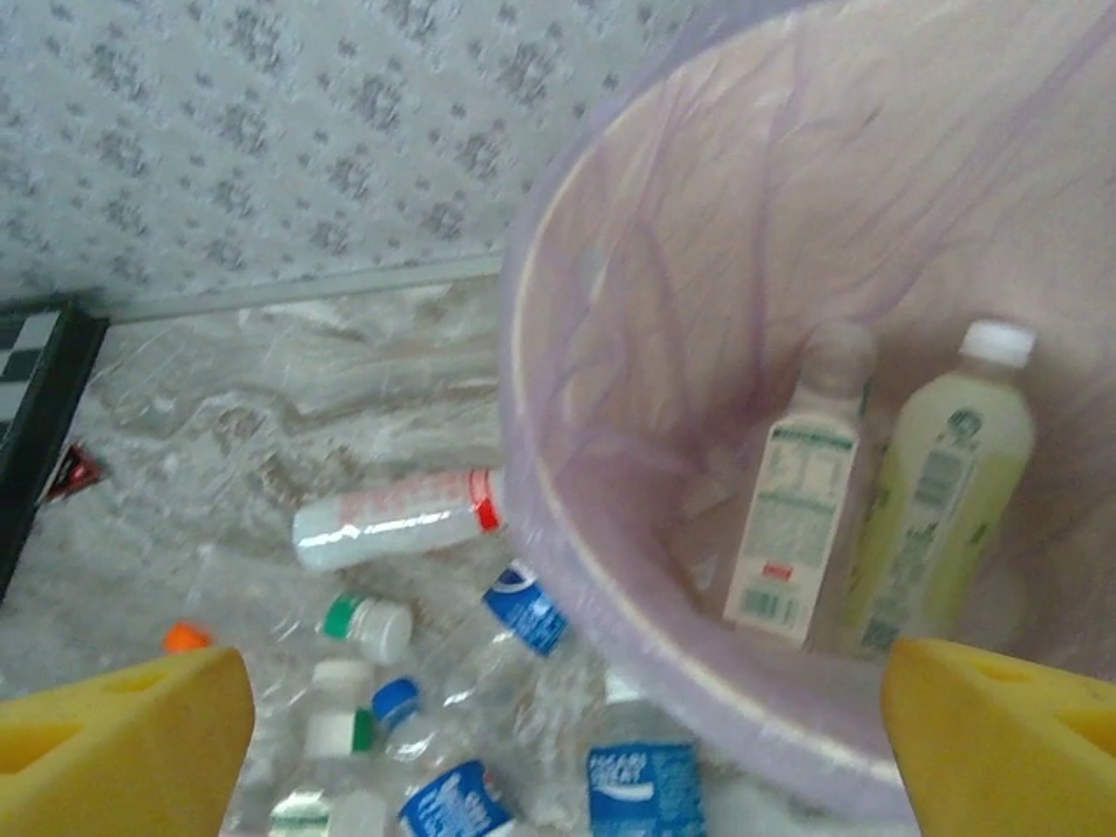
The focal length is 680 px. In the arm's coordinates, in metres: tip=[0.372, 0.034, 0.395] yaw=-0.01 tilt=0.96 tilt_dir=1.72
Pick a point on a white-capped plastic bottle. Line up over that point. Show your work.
White-capped plastic bottle: pixel (424, 513)
Spot straight below the gripper: (710, 763)
Offset right in the picture ≈ -0.177 m
Offset up in the picture ≈ 0.161 m
Picture right, in the arm's axes = (cos(yaw), sin(yaw)) = (cos(-0.01), sin(-0.01)) = (1.000, -0.010)
Picture up, in the arm's axes = (-sin(yaw), cos(yaw)) = (0.010, 1.000)
Move = offset right × picture right + offset up × picture up = -0.177 × (1.000, -0.010) + 0.161 × (0.010, 1.000) = (-0.175, 0.163) m
Goal = tip + move = (0.372, 0.034) + (-0.175, 0.163) = (0.197, 0.197) m
Length of the move = √((-0.175)² + 0.163²) = 0.239 m
Lined up to begin with (within 0.02 m)? 0.239 ≥ 0.02, so no
